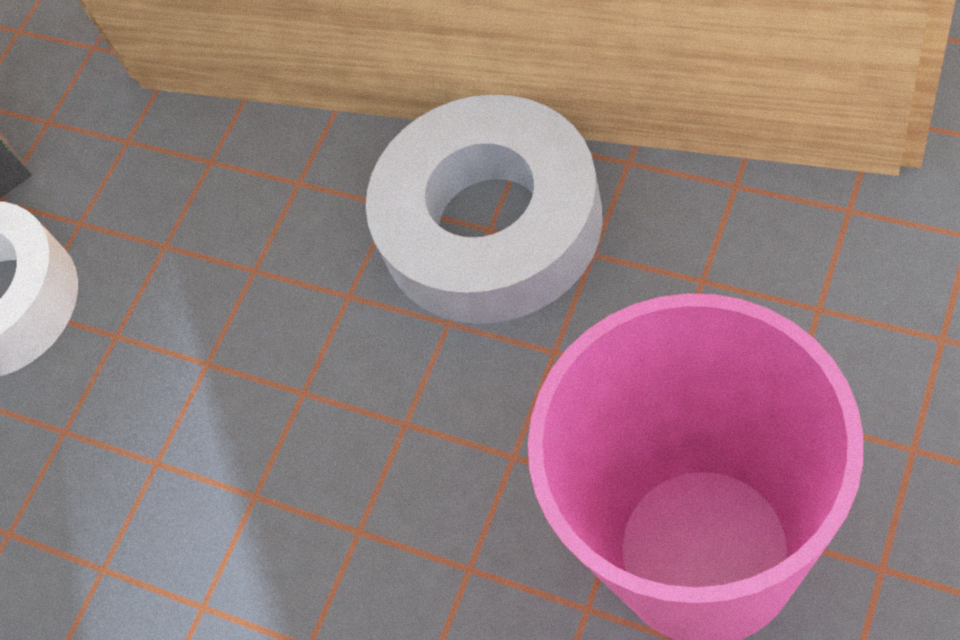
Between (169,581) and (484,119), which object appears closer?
(169,581)

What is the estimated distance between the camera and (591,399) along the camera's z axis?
283 mm

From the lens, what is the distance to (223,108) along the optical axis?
0.42 m

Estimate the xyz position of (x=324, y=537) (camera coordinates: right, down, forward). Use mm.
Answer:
(-42, 59, 345)

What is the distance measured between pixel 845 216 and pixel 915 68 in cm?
5.3

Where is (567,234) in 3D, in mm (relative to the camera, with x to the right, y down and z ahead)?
(24, -24, 353)

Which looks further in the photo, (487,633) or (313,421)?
(313,421)

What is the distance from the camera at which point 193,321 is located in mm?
386

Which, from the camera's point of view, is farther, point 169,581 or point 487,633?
point 169,581

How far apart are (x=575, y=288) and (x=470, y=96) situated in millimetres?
69

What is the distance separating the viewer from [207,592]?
34.4cm

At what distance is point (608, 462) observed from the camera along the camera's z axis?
304mm

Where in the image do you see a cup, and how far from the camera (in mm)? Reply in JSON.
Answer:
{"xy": [697, 459], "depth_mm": 324}

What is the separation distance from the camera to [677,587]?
243mm

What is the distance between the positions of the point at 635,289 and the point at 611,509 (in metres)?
0.07

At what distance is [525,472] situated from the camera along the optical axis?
0.34 m

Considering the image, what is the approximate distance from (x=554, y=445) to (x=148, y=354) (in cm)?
16.2

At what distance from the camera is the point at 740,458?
12.49 inches
